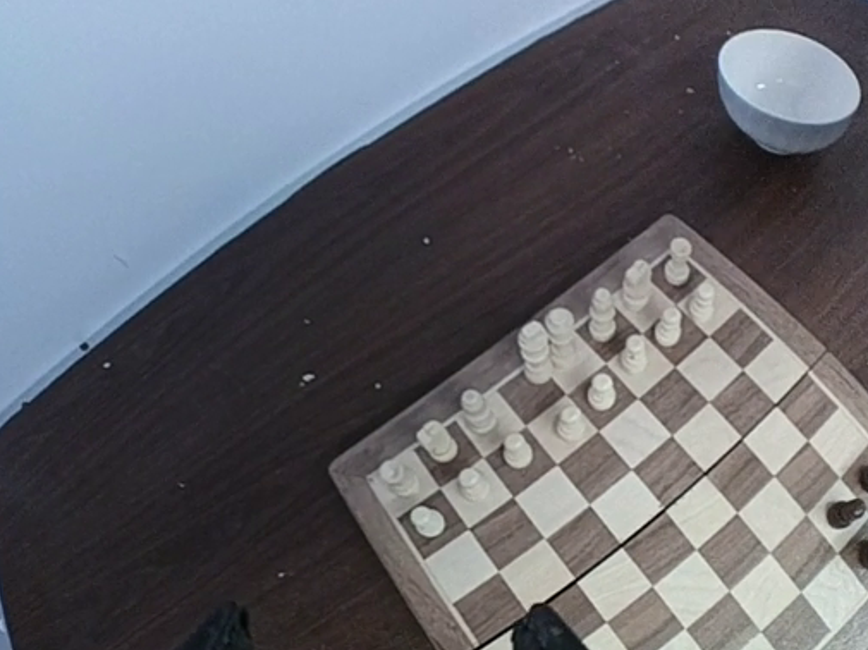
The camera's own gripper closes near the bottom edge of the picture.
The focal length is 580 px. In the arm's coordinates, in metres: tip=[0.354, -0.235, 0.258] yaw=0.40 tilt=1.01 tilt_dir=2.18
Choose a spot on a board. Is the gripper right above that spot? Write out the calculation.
Board: pixel (667, 530)
Going straight down, the gripper lands at: (516, 643)
Error right in the image ~ 0.089 m
Error up in the image ~ 0.050 m
Image right, in the arm's axes = (cos(yaw), sin(yaw)) = (cos(0.40), sin(0.40)) = (0.921, 0.389)
Image up, in the arm's axes = (-sin(yaw), cos(yaw)) = (-0.389, 0.921)
Move = error right * image right + error up * image up = 0.089 * (0.921, 0.389) + 0.050 * (-0.389, 0.921) = (0.063, 0.081) m
Target = tip + move = (0.354, -0.235) + (0.063, 0.081) = (0.417, -0.154) m
Length of the move = sqrt(0.063**2 + 0.081**2) = 0.103 m
Lined up (within 0.02 m)? 0.103 >= 0.02, so no
